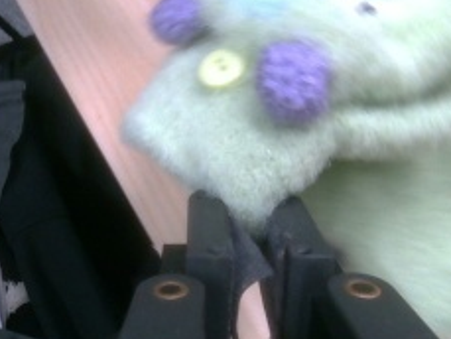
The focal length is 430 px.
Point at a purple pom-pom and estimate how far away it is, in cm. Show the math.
Location: (294, 71)
Edge pixels: (294, 42), (294, 123)
Size in pixels = 123 - 42 = 81 px
Physical size ≈ 1.6 cm
Depth = focal length × physical size / size in pixels = 430 × 1.6 / 81 = 8.5 cm
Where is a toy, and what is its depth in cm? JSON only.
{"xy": [318, 97], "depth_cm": 8.1}
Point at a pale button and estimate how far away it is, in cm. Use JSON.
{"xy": [223, 66], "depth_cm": 9.1}
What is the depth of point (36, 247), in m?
0.229
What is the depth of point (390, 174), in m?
0.118
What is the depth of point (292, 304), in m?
0.076
